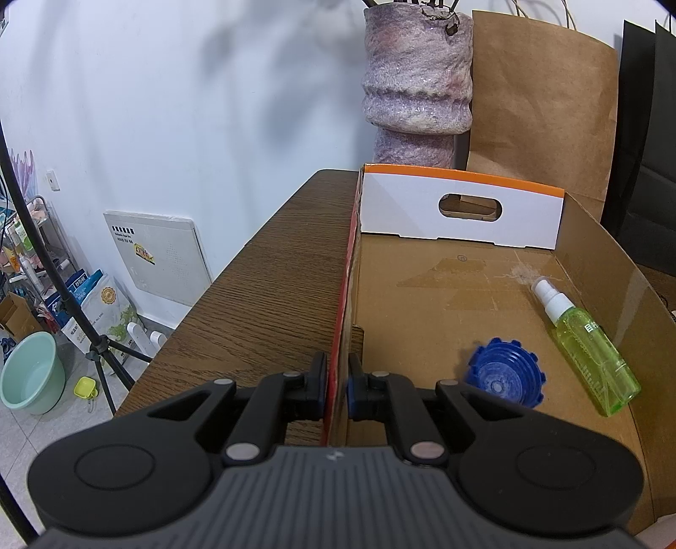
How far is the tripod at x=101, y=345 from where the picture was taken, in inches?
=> Roughly 21.3 in.
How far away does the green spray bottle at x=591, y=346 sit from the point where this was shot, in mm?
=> Roughly 165 mm.
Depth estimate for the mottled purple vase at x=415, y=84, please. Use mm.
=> Roughly 269 mm.
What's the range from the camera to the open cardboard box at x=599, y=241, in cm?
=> Roughly 21.2 cm.
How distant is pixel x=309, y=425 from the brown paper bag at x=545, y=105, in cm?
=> Roughly 41.5 cm.
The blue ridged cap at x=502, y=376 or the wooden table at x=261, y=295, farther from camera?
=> The wooden table.
